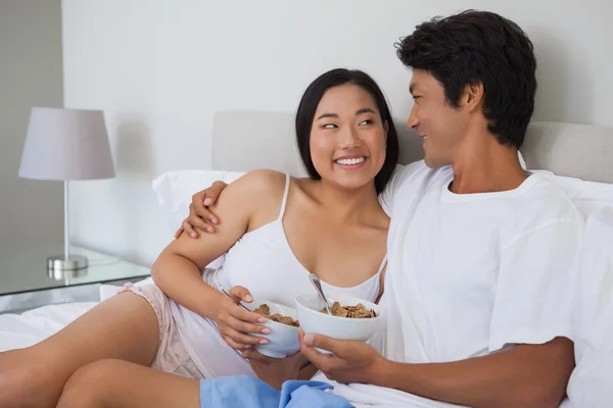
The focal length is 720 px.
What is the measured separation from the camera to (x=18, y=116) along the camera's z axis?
353 cm

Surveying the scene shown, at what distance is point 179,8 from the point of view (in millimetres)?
2854

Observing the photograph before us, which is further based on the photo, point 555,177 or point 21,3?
point 21,3

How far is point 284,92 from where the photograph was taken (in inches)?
94.0

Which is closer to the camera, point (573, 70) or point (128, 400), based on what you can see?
point (128, 400)

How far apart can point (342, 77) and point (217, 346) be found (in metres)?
0.70

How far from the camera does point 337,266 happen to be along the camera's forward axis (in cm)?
165

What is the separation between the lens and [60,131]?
9.36 feet

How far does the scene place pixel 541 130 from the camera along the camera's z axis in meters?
1.55

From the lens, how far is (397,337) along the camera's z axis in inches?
57.2

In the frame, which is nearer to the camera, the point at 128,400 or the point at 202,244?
the point at 128,400

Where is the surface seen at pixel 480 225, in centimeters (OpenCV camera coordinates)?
(33, 4, 138)

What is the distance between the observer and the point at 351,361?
126 cm

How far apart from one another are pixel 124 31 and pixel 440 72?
2.09 metres

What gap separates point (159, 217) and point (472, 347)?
196 centimetres

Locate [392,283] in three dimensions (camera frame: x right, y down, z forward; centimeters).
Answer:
(18, 16, 148)

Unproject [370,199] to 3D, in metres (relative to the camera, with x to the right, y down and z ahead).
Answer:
(0.16, -0.01, 1.75)

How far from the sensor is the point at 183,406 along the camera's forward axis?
48.6 inches

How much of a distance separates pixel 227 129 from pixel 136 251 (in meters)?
1.16

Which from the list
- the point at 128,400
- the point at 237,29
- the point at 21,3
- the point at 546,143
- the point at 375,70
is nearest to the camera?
the point at 128,400

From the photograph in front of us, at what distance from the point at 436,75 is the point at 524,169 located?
0.27 metres

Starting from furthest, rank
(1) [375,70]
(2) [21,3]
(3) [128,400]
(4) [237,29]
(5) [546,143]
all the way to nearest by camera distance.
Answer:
1. (2) [21,3]
2. (4) [237,29]
3. (1) [375,70]
4. (5) [546,143]
5. (3) [128,400]

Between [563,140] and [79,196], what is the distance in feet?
9.09
